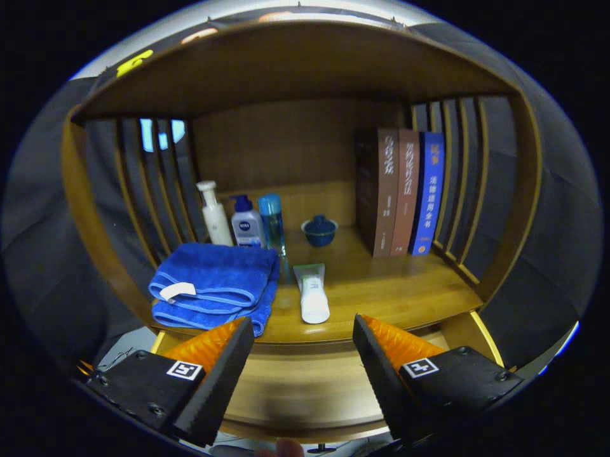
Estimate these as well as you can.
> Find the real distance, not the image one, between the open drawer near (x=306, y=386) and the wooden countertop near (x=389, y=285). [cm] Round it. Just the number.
24
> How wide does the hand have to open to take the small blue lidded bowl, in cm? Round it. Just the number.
7
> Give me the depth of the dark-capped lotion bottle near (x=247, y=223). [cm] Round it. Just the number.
40
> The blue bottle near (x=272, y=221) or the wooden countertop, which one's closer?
wooden countertop
